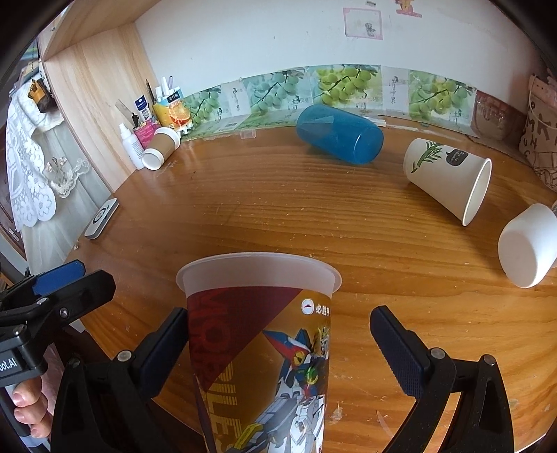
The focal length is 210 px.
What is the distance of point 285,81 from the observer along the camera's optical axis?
1.205 feet

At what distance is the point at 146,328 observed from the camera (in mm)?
165

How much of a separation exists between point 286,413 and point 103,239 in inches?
15.38

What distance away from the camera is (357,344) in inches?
5.05

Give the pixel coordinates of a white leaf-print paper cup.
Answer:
(449, 176)

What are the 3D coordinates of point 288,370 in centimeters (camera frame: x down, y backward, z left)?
(4.6, -7.0, -0.2)

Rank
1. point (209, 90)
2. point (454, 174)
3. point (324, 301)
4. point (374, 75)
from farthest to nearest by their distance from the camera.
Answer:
point (209, 90) > point (374, 75) > point (454, 174) > point (324, 301)

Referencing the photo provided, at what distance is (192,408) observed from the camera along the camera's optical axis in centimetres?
11.7

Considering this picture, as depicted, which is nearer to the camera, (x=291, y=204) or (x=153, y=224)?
(x=291, y=204)

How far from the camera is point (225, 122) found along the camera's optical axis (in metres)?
0.456

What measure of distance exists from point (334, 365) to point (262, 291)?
0.087 metres

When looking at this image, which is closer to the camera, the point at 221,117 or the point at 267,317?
the point at 267,317

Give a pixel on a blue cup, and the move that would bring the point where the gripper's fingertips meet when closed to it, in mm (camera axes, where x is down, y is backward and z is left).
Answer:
(339,134), offset (-164, -88, -65)

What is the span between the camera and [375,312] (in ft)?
0.330

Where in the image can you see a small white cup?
(529, 244)

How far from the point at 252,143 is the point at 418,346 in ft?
1.187

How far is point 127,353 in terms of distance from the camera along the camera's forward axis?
0.061 meters

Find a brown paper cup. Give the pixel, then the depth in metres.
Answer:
[162,148], 0.367 metres

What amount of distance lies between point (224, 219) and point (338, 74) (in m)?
0.376

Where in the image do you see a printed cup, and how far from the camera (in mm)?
(261, 348), 71 mm

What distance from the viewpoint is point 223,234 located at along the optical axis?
8.53 inches

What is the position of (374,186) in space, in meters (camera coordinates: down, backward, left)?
(-0.065, -0.215, -0.102)
